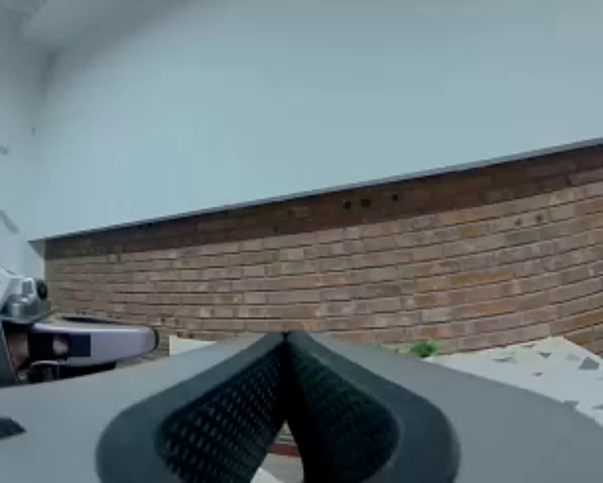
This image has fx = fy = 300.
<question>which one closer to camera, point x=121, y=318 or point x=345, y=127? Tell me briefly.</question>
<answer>Point x=345, y=127 is nearer.</answer>
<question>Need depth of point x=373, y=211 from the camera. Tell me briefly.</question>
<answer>That's 116.3 centimeters.</answer>
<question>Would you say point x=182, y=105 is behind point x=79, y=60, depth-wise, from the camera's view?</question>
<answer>No.</answer>
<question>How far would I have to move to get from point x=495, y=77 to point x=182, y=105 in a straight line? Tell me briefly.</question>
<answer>140.9 centimeters</answer>
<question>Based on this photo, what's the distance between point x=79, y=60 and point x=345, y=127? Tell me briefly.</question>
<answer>They're about 228.6 centimeters apart.</answer>
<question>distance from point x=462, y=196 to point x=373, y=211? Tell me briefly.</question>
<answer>It's about 34.9 centimeters.</answer>
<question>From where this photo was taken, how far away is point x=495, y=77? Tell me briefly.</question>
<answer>Looks like 89.0 centimeters.</answer>
